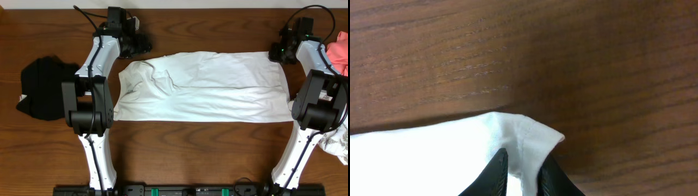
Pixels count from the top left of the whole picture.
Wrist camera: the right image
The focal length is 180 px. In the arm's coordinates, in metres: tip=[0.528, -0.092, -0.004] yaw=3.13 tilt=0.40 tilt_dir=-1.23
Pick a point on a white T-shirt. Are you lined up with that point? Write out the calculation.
White T-shirt: at (432, 158)
Going straight down, the gripper lands at: (523, 159)
Offset right in the image ~ -0.058 m
Offset up in the image ~ -0.006 m
Image right, in the arm's axes = (cos(yaw), sin(yaw)) = (cos(3.13), sin(3.13)) = (-1.000, 0.012)
Image up, in the arm's axes = (-sin(yaw), cos(yaw)) = (-0.012, -1.000)
Move = offset right * image right + offset up * image up = -0.058 * (-1.000, 0.012) + (-0.006) * (-0.012, -1.000) = (0.058, 0.005) m
Goal = tip + move = (0.528, -0.092) + (0.058, 0.005) = (0.586, -0.087) m
Length of the move = sqrt(0.058**2 + 0.005**2) = 0.058 m
Lined up (within 0.02 m)? 0.058 >= 0.02, so no
